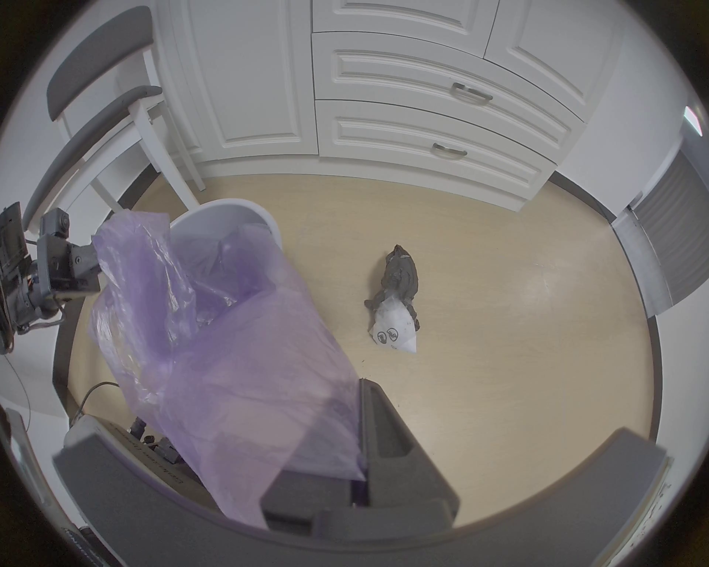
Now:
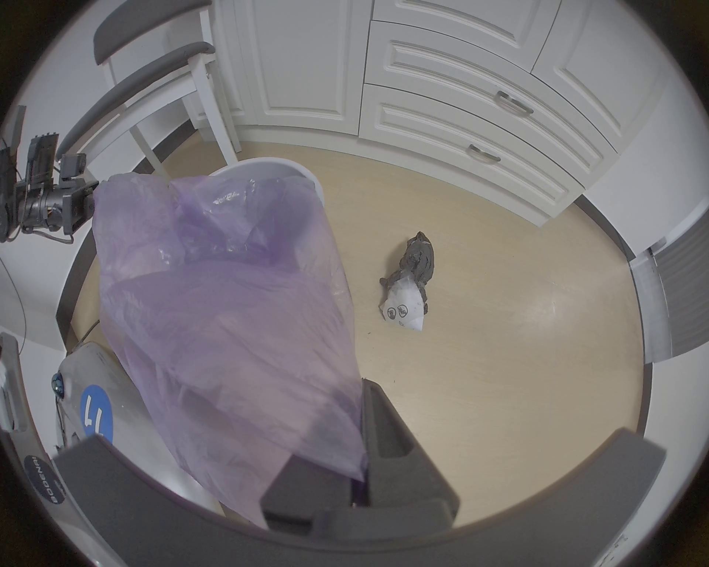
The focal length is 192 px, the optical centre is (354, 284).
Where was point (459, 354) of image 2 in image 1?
[460, 363]
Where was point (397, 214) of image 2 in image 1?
[371, 229]
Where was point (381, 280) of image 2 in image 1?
[366, 303]
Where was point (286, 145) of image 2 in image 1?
[248, 176]
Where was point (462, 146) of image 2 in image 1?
[425, 147]
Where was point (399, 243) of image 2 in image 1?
[378, 260]
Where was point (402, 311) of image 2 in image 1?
[392, 334]
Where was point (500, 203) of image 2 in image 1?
[474, 196]
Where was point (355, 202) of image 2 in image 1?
[326, 224]
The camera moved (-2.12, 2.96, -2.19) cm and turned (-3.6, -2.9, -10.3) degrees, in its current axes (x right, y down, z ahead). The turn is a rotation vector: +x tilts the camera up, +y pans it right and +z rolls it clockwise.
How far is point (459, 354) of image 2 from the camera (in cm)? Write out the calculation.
Same point in image 1: (460, 363)
Lens distortion: too large to triangulate
Depth: about 39.6 cm
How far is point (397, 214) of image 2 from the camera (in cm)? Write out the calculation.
Same point in image 1: (371, 229)
Lens distortion: small
Corrected for the turn = (371, 229) rotated by (3.6, 2.9, 10.3) degrees = (392, 220)
Disparity in y = 220 - 214 = 6 px, too small to triangulate
Depth: about 53.0 cm
